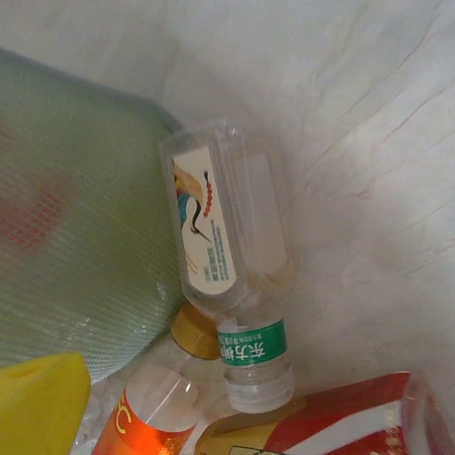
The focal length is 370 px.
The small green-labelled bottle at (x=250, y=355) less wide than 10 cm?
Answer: Yes.
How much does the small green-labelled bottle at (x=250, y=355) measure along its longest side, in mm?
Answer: Around 187 mm long.
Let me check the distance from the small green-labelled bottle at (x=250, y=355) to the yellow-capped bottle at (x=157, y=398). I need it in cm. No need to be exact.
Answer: Around 8 cm.
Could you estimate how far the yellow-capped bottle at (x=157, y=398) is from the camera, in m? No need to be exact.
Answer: Estimated at 0.24 m.
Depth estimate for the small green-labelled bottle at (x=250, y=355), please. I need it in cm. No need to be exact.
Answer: Close to 21 cm.
